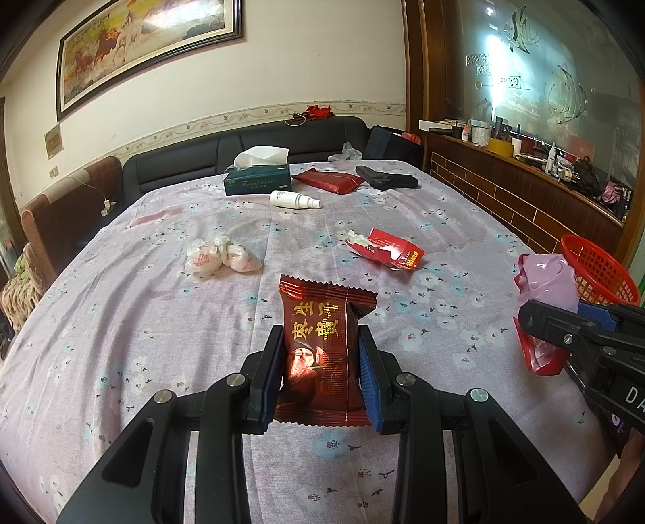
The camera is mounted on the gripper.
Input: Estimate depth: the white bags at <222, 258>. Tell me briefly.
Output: The depth is 285 millimeters.
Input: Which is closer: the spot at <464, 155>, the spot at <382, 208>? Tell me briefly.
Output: The spot at <382, 208> is closer to the camera.
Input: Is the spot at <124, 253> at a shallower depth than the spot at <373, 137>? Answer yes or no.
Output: yes
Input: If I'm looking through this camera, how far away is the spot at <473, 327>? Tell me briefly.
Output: It's about 202 millimeters away.
